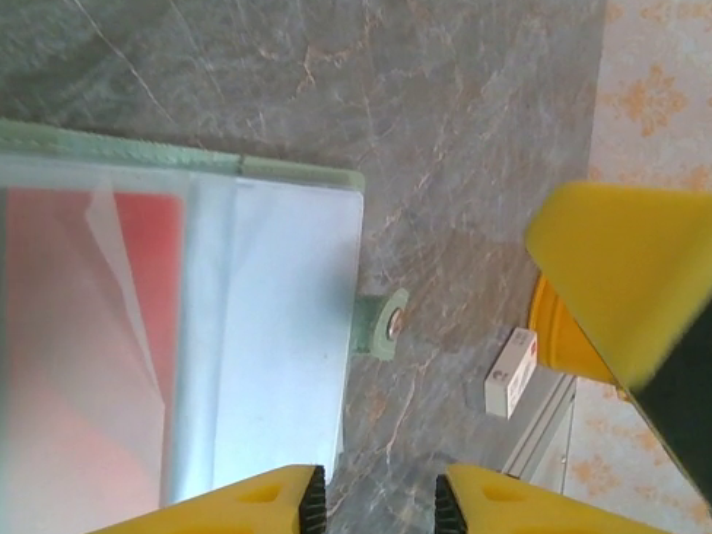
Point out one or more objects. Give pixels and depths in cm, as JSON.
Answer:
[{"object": "red card", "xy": [132, 254], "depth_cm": 12.4}]

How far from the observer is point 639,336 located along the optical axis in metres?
0.089

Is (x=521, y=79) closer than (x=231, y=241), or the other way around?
(x=231, y=241)

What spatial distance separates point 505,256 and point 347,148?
18.2 cm

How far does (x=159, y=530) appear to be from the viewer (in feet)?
0.224

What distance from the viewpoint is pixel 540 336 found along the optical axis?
1.340 feet

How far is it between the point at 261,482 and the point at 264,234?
0.284 ft

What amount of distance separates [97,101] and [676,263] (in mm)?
108

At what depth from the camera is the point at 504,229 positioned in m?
0.330

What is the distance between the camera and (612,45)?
0.489 m

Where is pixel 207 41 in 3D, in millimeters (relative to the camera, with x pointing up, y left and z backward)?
(51, 33, -131)

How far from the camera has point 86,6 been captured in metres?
0.107

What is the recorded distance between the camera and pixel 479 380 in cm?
34.1

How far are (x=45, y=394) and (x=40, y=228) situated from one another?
3.3cm

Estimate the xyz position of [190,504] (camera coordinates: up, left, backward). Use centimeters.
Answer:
(-3.1, 2.2, -7.5)

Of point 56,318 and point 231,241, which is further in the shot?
point 231,241

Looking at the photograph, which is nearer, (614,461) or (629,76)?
(629,76)

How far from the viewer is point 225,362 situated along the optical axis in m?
0.154
